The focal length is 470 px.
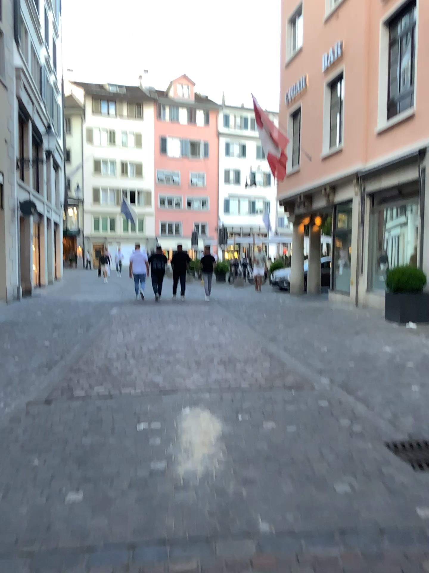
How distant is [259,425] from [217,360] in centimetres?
150

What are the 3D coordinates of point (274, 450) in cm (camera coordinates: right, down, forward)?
(40, 112, 312)

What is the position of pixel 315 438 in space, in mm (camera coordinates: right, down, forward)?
(700, 1092, 3271)

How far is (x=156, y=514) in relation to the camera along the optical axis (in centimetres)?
225

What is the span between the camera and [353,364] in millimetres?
4746

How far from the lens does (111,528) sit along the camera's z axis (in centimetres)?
217

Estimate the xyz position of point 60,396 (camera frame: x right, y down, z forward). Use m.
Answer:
(-1.28, 0.97, 3.95)

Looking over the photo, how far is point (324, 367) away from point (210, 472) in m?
2.26

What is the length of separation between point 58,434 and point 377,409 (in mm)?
2352

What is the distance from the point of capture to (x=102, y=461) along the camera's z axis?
287 centimetres

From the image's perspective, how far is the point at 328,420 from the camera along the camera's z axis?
3.50m

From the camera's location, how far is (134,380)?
4.30 m

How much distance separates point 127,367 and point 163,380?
541mm

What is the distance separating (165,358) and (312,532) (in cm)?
298

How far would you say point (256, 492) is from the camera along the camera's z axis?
2.52 metres

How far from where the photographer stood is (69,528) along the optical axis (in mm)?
2203

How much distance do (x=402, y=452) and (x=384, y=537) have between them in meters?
1.03

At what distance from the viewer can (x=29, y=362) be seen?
191 inches
